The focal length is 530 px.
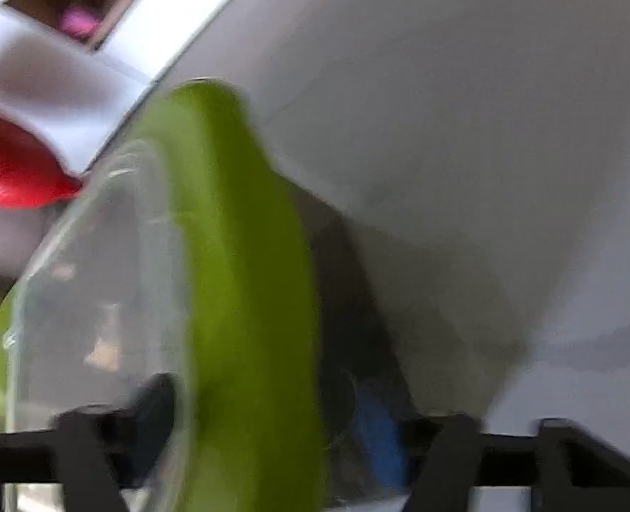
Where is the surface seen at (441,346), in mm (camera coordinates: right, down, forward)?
(68, 48, 279)

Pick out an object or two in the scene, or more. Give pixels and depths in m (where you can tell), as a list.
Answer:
- box (255, 325): 0.144 m
- clear lid (89, 296)

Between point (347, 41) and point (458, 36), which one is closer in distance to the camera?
point (458, 36)

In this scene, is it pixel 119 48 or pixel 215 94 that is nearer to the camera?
pixel 215 94

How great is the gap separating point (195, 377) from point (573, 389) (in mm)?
179

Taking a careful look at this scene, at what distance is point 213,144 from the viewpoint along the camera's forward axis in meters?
0.18

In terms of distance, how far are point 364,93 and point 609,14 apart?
0.18 m

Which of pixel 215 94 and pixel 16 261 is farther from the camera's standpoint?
pixel 16 261

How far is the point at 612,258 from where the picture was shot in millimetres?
229

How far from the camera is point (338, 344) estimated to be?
0.32 meters

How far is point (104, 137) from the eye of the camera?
1.65m

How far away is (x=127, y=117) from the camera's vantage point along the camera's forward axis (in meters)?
1.62

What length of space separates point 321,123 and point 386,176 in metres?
0.08

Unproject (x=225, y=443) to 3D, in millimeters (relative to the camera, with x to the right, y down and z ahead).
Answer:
(-23, 49, 132)

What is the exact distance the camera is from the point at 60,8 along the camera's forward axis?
1.40 metres

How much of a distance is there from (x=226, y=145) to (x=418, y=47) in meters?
0.22

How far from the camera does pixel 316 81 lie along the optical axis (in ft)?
1.33

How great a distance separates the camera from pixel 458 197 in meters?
0.30
